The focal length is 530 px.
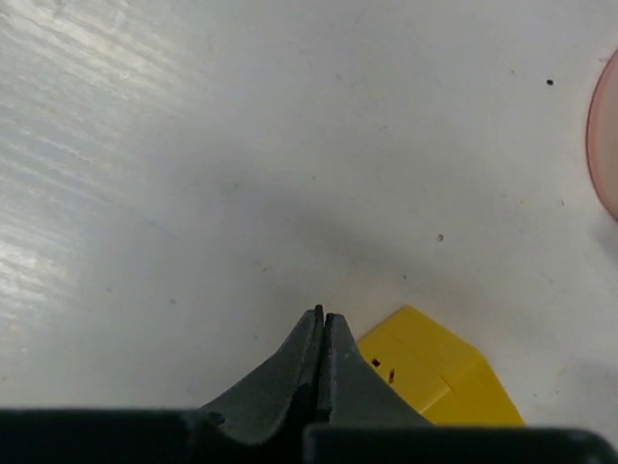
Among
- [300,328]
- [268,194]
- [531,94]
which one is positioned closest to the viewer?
[300,328]

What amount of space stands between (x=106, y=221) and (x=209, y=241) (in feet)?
0.116

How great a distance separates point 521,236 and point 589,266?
0.045m

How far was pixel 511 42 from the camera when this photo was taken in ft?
0.706

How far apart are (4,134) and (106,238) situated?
0.144 feet

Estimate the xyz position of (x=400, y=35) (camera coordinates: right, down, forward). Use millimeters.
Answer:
(35, -75, 202)

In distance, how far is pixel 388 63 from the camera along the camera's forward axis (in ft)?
0.665

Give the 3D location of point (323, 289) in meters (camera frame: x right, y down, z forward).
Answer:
(0.006, 0.023, 0.210)

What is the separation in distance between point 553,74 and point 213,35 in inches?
5.65

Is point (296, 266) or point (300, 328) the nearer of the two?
point (300, 328)

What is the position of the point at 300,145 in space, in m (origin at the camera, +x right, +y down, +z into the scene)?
(-0.003, -0.032, 0.198)

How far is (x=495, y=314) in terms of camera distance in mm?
235

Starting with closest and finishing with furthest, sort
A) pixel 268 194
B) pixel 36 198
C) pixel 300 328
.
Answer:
pixel 300 328, pixel 36 198, pixel 268 194

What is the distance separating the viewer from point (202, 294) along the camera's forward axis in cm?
19.7

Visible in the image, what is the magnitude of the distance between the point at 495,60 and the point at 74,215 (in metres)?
0.172

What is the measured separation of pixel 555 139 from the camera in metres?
0.229

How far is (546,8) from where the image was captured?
0.713ft

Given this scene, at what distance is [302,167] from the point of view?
20.0 cm

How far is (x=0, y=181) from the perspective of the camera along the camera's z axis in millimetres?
174

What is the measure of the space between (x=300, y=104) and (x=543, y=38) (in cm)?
11.1

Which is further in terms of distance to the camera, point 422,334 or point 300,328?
point 422,334

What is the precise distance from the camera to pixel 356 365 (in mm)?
101

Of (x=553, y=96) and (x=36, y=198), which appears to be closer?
(x=36, y=198)
